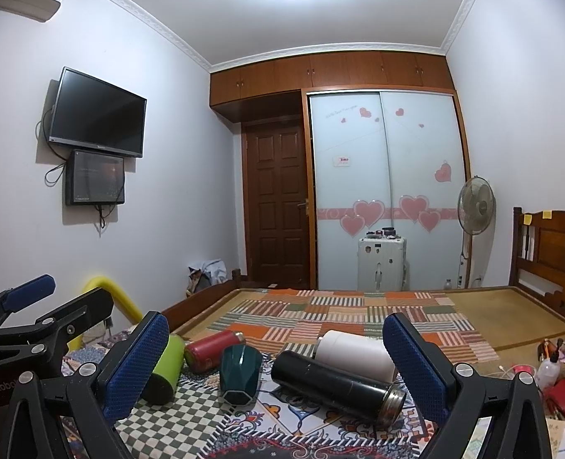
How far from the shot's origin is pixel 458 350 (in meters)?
0.66

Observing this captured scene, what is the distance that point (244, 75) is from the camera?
2.33m

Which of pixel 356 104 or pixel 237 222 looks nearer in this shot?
pixel 356 104

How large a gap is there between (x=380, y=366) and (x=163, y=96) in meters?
2.15

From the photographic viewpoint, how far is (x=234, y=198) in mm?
3094

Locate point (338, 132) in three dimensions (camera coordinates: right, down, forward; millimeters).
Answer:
(527, -906, 2240)

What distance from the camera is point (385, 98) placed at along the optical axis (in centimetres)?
208.5

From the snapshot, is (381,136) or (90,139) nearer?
(90,139)

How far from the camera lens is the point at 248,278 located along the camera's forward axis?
3.18 metres

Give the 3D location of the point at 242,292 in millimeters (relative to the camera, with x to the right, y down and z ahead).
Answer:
(-249, 389, 1549)

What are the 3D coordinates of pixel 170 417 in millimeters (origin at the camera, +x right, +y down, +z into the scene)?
(-161, 271, 271)

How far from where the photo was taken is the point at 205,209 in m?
2.43

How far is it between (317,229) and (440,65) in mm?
2237

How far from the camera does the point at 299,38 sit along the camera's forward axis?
1.98 metres

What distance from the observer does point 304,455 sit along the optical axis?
212 millimetres

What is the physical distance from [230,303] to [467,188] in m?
1.81

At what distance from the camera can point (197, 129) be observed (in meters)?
2.25

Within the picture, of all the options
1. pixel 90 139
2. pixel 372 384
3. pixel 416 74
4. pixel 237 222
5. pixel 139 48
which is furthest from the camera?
pixel 237 222

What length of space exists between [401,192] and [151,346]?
2.37 meters

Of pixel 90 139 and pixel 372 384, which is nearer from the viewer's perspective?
pixel 372 384

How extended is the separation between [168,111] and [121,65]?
0.63 metres

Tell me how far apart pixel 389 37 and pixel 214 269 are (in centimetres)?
280.8

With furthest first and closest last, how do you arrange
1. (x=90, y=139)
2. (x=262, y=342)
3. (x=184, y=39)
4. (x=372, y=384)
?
(x=184, y=39), (x=90, y=139), (x=262, y=342), (x=372, y=384)
